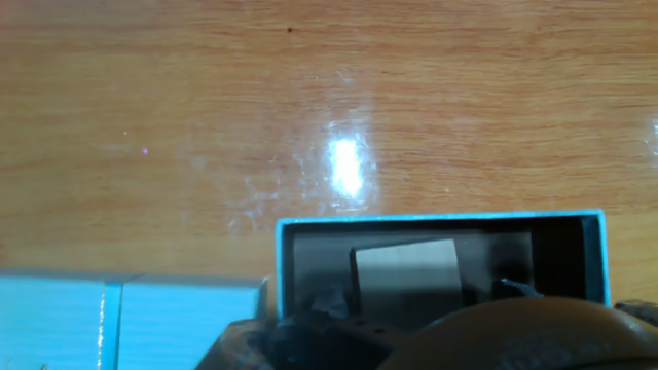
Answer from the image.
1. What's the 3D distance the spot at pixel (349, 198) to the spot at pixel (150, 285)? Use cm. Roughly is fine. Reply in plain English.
Roughly 12 centimeters in a straight line.
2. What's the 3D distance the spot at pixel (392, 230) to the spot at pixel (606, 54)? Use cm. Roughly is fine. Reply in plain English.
Roughly 17 centimeters in a straight line.
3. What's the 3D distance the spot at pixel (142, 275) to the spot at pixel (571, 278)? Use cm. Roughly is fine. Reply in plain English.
Roughly 23 centimeters in a straight line.
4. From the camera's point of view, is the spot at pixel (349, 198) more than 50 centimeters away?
Nope
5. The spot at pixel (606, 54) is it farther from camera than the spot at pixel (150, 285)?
Yep
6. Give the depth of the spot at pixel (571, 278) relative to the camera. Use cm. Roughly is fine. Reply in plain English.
About 23 centimeters from the camera.
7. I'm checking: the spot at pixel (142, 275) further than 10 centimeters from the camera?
Yep
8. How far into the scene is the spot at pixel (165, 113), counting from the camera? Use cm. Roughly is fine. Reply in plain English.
I'd estimate 28 centimeters.
